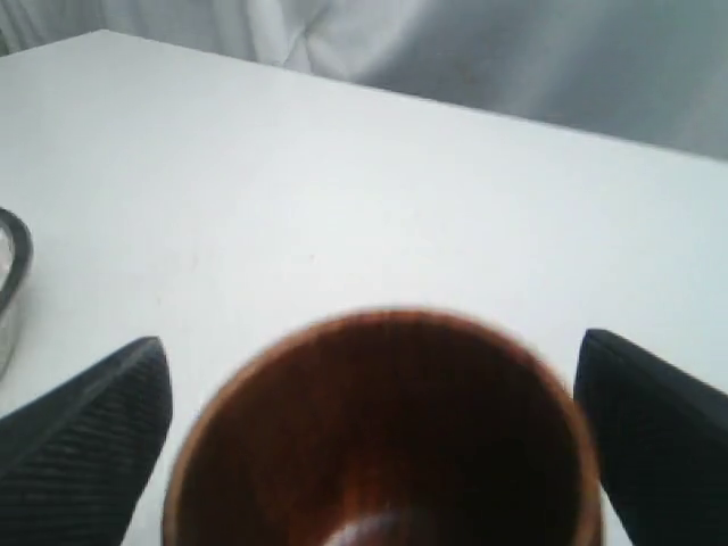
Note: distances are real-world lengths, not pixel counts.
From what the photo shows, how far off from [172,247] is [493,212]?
161 mm

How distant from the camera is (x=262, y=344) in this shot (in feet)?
0.709

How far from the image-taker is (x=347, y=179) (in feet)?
1.063

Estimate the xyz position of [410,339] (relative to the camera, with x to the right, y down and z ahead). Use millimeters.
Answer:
(9, 18, 109)

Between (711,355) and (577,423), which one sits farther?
(711,355)

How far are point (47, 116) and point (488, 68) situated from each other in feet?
1.456

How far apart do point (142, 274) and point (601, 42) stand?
478 millimetres

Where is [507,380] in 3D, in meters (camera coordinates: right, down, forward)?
(0.026, 0.024, 0.101)

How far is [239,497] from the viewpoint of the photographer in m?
0.102

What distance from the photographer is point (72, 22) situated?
0.894 metres

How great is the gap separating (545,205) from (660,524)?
206 millimetres

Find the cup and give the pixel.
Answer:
(380, 431)

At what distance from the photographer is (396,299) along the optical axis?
22.8cm

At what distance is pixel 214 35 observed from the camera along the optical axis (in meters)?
0.923

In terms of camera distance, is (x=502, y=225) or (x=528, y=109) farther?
(x=528, y=109)

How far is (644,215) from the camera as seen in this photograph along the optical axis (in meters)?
0.259

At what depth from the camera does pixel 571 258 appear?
0.786ft

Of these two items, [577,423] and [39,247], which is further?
[39,247]
